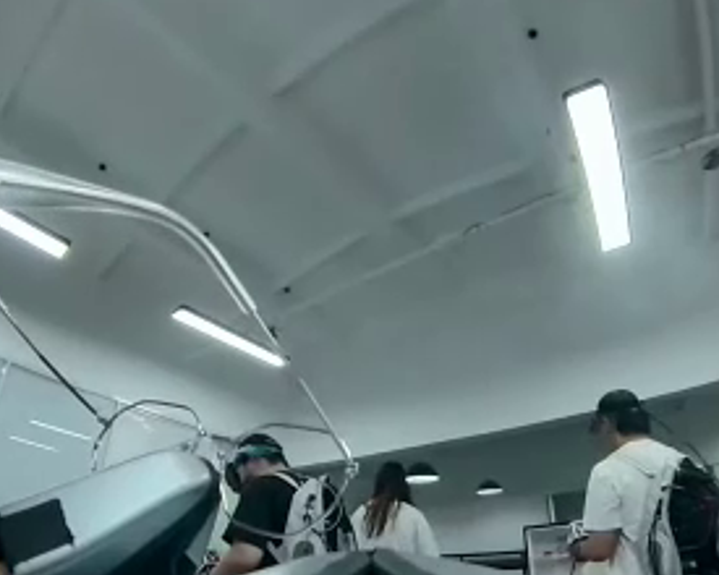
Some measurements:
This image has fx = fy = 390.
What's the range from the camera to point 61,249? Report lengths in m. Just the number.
2.579
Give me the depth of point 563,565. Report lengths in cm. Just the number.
183.8
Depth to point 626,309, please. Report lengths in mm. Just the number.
3124
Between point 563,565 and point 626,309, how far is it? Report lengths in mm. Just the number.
2278
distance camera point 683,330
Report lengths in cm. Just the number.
273.8
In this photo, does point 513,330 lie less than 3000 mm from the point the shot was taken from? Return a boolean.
false
